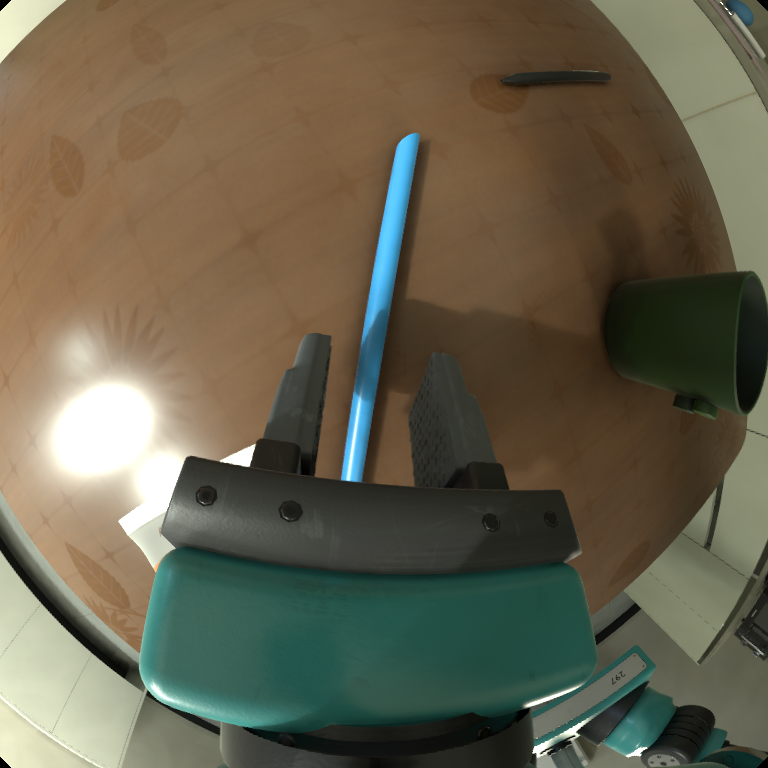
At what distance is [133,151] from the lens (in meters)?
0.12

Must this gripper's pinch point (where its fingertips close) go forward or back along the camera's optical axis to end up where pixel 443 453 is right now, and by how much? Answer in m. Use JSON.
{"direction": "back", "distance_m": 0.036}

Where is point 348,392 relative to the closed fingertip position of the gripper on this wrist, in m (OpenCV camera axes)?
(-0.014, 0.006, 0.032)

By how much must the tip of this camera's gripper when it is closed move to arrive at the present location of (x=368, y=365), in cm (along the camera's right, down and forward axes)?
(-0.3, -0.7, 2.0)

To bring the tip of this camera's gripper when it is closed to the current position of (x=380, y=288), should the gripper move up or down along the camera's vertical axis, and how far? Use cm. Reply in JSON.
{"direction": "up", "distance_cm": 4.3}

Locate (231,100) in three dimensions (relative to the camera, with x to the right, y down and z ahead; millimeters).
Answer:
(-89, -165, 121)

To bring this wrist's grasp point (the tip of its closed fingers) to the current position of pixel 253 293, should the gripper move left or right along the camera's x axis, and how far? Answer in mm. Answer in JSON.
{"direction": "left", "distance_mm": 61}

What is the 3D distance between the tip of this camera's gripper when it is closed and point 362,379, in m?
0.02

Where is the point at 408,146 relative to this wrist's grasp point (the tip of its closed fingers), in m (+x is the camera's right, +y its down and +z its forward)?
(0.016, -0.119, 0.001)

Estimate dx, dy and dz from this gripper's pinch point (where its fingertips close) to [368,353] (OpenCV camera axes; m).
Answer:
(-0.003, -0.013, 0.019)

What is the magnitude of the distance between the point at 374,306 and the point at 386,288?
1.0 cm

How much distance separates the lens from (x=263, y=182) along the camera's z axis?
0.14m

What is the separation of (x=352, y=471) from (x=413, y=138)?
0.18 m

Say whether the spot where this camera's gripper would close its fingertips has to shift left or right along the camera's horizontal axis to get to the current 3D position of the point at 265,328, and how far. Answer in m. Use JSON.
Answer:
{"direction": "left", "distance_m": 0.055}

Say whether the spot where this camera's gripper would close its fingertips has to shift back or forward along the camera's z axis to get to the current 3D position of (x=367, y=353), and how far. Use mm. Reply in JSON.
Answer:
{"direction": "forward", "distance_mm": 19}

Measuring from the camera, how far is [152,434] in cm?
15.2

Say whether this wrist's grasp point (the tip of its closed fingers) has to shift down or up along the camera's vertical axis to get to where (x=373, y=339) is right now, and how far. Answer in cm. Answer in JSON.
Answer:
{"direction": "up", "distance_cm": 1.9}

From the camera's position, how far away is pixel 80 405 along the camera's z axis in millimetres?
140

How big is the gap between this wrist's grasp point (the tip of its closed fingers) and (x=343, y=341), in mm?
37
